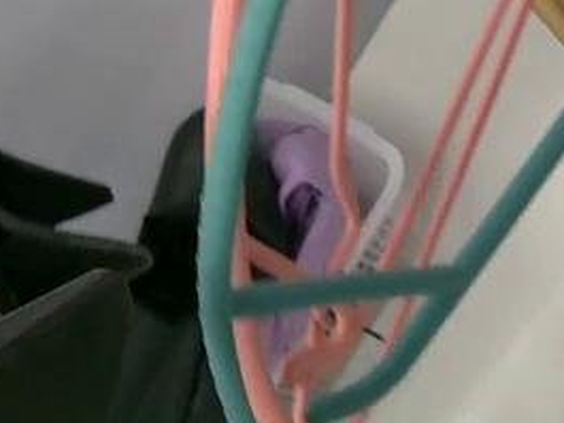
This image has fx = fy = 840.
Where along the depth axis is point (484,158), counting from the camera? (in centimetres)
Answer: 73.0 cm.
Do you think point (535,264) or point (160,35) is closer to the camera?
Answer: Point (535,264).
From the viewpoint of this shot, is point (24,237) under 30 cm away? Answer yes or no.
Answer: No.
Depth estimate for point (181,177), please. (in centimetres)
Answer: 69.8 cm.
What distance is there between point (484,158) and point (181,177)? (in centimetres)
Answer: 26.3 cm.
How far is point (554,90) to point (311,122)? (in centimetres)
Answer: 22.6 cm.
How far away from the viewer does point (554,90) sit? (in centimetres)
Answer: 70.6 cm.
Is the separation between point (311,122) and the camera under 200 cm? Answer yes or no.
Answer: Yes.
